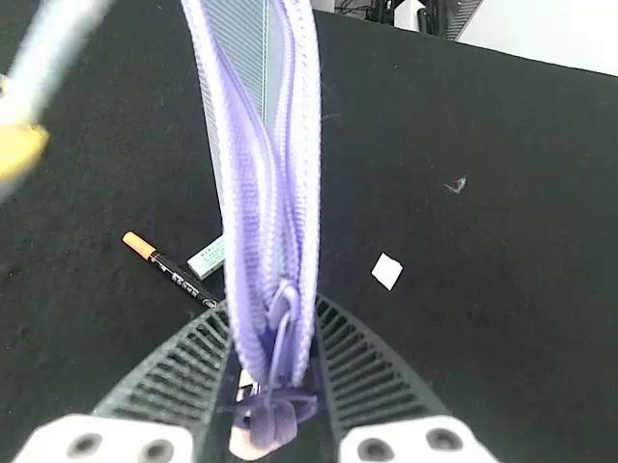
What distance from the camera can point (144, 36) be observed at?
1.321 feet

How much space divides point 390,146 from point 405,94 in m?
0.061

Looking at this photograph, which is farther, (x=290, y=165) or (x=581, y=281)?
(x=581, y=281)

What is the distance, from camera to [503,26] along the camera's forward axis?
0.887 metres

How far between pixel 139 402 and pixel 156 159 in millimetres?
302

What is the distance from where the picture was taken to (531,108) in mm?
430

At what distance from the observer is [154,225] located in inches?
13.44

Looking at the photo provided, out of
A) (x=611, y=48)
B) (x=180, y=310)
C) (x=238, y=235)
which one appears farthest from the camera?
(x=611, y=48)

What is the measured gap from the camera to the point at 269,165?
0.349ft

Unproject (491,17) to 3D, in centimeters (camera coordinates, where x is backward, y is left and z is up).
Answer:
(-91.5, -38.9, 43.6)

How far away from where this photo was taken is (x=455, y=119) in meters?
0.415

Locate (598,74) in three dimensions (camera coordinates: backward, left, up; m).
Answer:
(-0.457, -0.308, 0.160)

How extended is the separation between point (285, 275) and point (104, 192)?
0.282m

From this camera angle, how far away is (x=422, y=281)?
0.352 metres

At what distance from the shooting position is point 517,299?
357mm

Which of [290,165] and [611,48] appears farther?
[611,48]

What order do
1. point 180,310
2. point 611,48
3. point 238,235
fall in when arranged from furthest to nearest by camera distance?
1. point 611,48
2. point 180,310
3. point 238,235

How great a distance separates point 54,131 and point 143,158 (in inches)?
2.94

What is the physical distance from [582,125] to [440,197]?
17.7cm

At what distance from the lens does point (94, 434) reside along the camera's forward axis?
0.076 meters

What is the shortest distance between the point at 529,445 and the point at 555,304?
11.3 cm

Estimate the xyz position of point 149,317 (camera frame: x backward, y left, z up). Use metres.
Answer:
(-0.316, 0.112, -0.065)

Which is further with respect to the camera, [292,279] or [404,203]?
[404,203]
